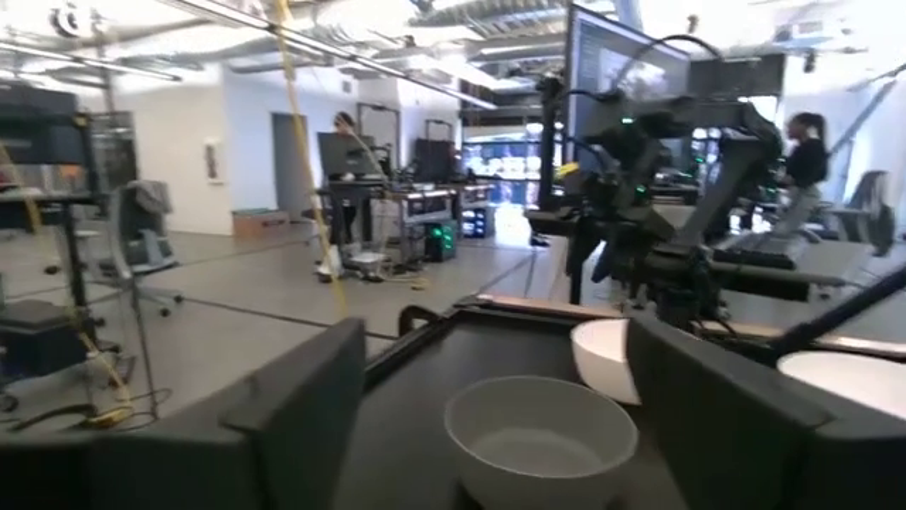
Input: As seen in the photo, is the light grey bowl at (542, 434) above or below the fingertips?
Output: Below
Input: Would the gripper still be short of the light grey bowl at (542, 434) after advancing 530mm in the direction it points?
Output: Nope
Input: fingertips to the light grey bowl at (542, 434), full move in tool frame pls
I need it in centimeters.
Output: Right by 7.4cm, down by 26.2cm and forward by 27.1cm
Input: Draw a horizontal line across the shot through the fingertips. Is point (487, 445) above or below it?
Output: Below
